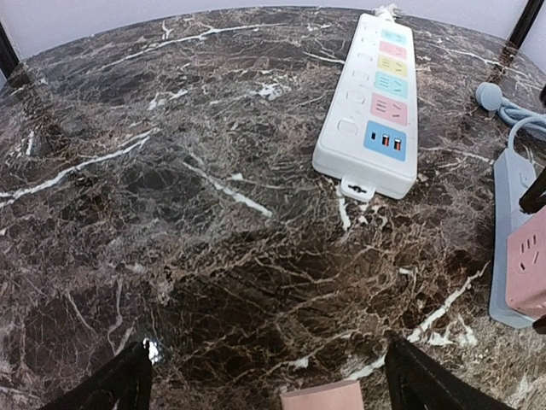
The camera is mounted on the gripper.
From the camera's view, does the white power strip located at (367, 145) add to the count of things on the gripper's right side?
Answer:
yes
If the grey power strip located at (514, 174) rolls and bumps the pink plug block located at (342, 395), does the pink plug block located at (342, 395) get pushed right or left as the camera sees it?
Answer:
left
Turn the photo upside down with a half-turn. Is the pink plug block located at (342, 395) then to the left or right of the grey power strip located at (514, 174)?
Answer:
right
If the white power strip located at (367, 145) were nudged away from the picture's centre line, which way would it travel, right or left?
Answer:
right
